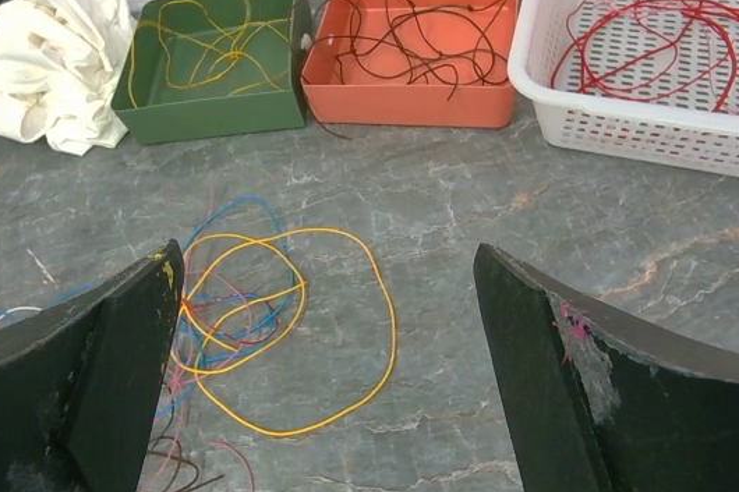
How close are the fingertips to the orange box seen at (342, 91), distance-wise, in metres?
0.382
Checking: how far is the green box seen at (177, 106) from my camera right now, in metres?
0.544
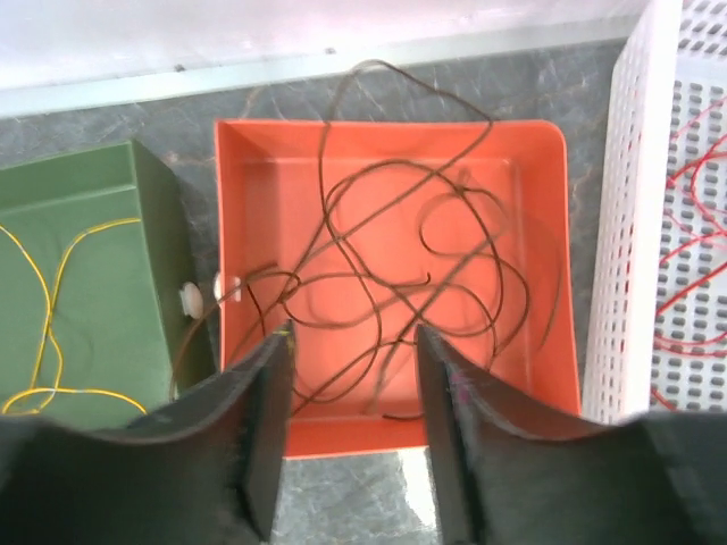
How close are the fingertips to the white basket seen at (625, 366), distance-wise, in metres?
0.141
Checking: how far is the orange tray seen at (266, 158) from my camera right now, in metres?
0.296
